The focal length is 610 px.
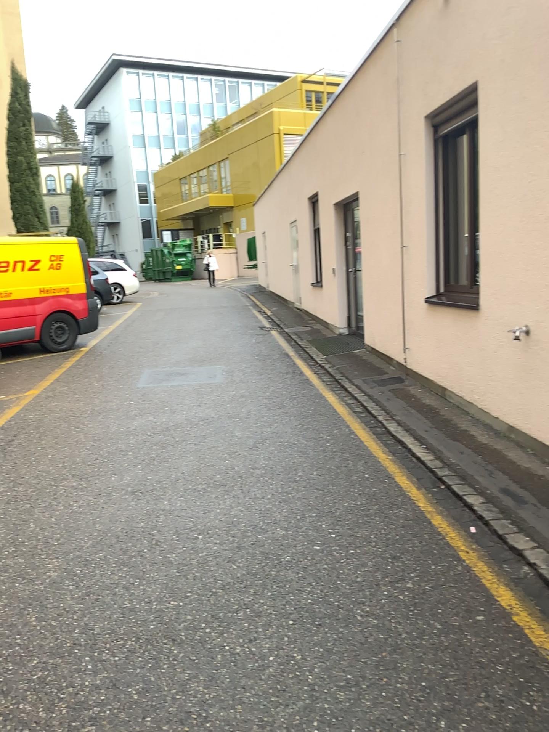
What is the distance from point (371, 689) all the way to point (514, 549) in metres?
1.26

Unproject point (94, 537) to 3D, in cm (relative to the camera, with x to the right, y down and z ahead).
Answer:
(-99, 99, 336)

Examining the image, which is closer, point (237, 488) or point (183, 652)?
point (183, 652)

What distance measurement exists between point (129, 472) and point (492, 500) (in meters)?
2.44

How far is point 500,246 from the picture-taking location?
14.6 feet

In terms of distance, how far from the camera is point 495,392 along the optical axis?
4746 millimetres

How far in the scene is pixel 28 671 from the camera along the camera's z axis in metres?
2.31

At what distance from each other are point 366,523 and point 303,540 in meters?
0.41

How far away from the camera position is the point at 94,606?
2.72 metres

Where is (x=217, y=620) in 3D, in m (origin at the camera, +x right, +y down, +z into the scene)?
(-0.24, 1.11, 2.58)

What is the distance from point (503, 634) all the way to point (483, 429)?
257cm

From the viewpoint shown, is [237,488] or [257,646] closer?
[257,646]

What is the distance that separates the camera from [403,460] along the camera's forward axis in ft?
14.3

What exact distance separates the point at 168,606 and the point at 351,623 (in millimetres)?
806

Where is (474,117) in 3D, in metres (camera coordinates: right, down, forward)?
(1.59, -1.90, 4.78)

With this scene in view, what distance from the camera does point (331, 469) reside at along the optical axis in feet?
14.0

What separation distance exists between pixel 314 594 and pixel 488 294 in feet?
9.50

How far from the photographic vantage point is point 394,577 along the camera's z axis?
2.87 meters

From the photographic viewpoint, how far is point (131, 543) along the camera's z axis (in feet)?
10.8

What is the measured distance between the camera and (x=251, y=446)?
15.6 feet
